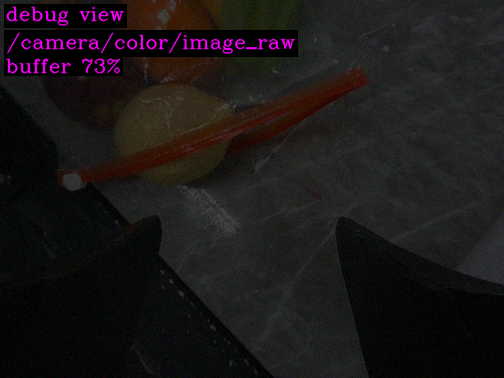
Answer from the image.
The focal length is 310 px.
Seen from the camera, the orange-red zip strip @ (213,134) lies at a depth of 205 mm.
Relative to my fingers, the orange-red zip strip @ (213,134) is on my left.
